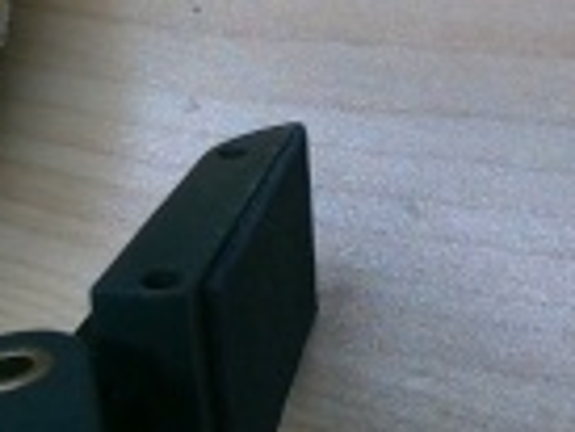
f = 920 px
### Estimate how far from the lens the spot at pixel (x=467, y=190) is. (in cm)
Around 11.3 centimetres

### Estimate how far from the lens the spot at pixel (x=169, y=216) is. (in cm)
Around 8.0 centimetres

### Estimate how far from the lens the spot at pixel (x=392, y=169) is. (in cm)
Around 11.7 centimetres

